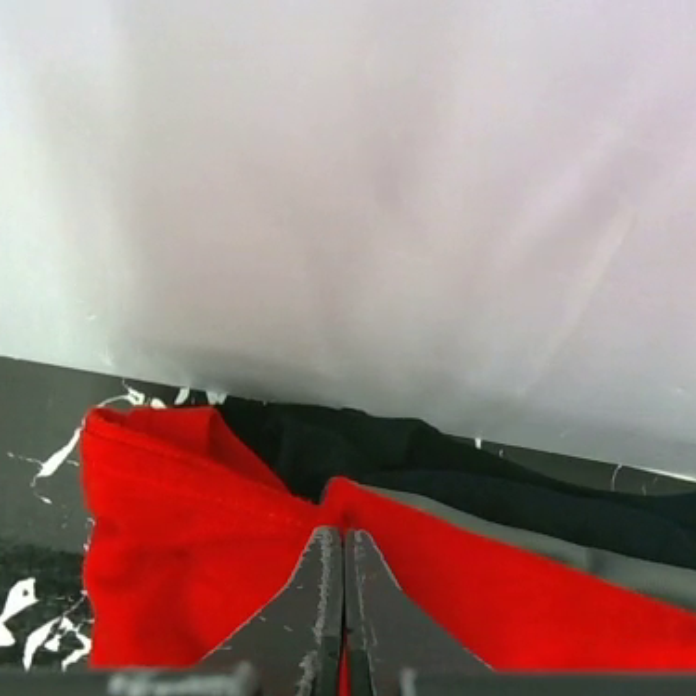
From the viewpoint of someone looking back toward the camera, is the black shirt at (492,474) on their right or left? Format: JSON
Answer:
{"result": "left"}
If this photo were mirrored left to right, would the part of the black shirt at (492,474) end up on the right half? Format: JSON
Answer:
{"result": "no"}
